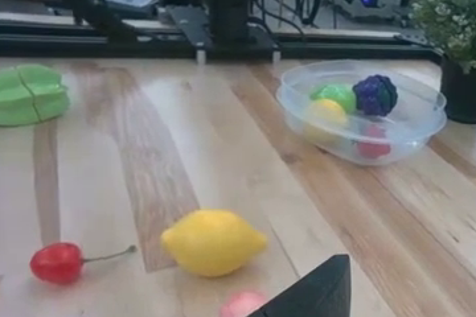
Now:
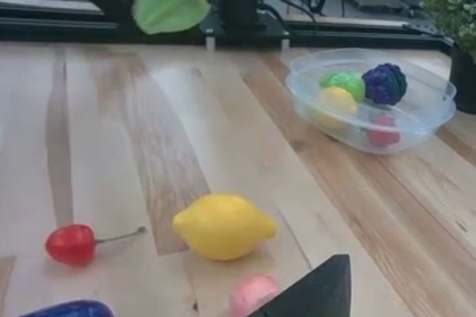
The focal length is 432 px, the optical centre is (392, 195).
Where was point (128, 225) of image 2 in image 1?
[116, 243]
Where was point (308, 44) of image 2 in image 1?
[299, 56]
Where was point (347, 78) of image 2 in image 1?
[337, 90]
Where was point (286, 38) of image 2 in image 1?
[277, 51]
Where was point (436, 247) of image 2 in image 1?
[428, 259]
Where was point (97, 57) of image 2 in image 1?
[86, 72]
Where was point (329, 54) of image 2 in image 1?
[320, 66]
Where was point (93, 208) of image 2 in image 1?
[80, 225]
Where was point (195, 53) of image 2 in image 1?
[185, 67]
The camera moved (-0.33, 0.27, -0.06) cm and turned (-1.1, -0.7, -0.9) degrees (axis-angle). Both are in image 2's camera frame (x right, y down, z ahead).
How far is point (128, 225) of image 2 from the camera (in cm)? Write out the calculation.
Same point in image 1: (116, 243)
Lens distortion: small
With the camera's turn undone = (116, 243) rotated by (1.1, 0.7, 0.9) degrees = (123, 230)
Parallax in x = 123 - 128 = -5 px, too small to triangulate
Estimated depth ≈ 29.2 cm
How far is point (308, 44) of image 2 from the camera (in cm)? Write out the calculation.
Same point in image 1: (299, 56)
Lens distortion: small
With the camera's turn undone = (299, 56) rotated by (1.1, 0.7, 0.9) degrees = (306, 46)
Parallax in x = 306 - 308 = -2 px, too small to triangulate
Estimated depth ≈ 67.5 cm
